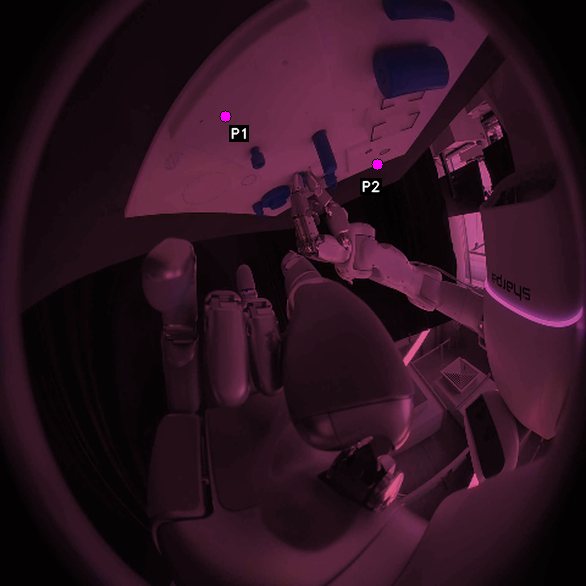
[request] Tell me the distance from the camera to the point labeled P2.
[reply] The range from the camera to the point labeled P2 is 33.4 cm.
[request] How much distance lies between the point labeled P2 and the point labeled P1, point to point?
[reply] From the point labeled P2 to the point labeled P1 it is 40.4 cm.
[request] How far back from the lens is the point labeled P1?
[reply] Seen from the camera, the point labeled P1 lies at a depth of 8.2 cm.
